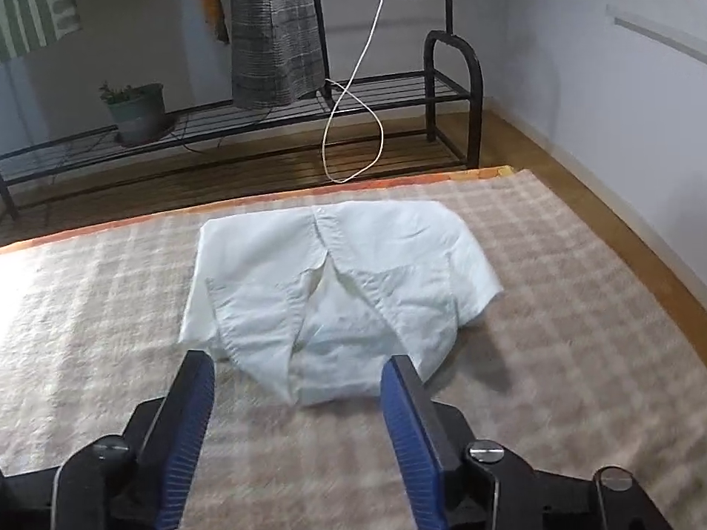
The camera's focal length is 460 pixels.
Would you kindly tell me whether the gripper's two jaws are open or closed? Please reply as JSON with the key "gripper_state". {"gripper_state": "open"}
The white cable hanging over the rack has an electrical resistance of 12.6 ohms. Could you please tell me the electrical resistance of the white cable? The white cable has an electrical resistance of 12.6 ohms.
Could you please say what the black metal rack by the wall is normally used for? It is normally used for storing or hanging things such as clothes and household items.
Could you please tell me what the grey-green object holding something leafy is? It is a plant pot with a small plant in it.
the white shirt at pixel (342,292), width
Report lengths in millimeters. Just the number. 271
